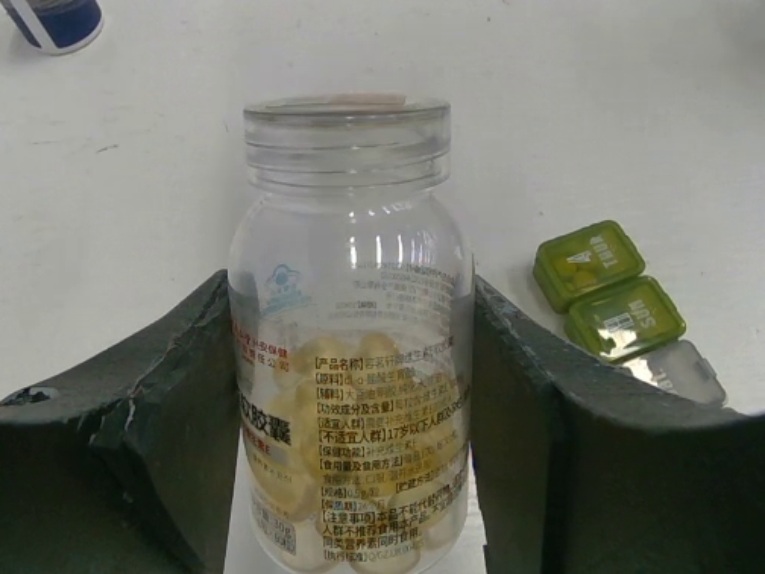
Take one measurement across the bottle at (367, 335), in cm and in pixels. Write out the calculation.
Real size ≈ 4.6 cm
Edges: (234, 335), (471, 335)
Size in pixels = 471 - 234 = 237 px
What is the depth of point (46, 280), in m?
0.295
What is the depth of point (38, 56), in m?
0.379
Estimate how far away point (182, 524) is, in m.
0.091
